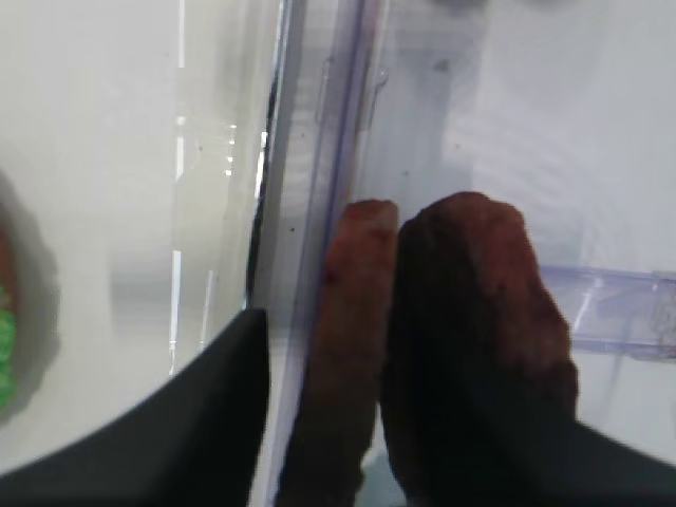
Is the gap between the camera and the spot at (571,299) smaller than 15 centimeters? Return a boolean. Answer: False
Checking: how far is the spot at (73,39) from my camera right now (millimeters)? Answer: 145 millimeters
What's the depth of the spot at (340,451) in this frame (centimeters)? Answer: 8.9 centimeters
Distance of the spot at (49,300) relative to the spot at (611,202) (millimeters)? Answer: 196 millimeters
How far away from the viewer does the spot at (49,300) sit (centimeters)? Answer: 16.1 centimeters
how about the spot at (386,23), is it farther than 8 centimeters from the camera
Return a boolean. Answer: True
